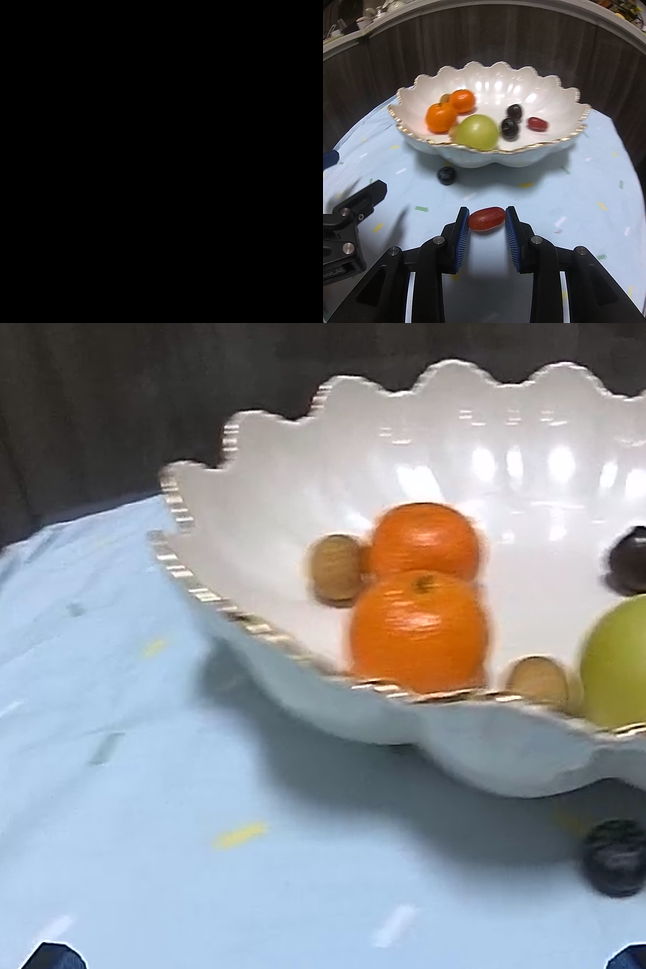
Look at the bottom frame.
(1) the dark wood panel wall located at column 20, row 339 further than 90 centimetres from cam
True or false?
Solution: False.
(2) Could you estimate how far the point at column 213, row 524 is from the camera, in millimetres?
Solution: Somewhere near 257 millimetres.
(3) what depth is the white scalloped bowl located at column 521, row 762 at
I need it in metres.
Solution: Looks like 0.145 metres.
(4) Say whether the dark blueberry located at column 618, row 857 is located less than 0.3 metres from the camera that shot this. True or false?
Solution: True.
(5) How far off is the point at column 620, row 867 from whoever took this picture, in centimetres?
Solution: That's 16.0 centimetres.
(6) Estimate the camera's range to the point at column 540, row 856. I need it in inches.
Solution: 7.0 inches, roughly.
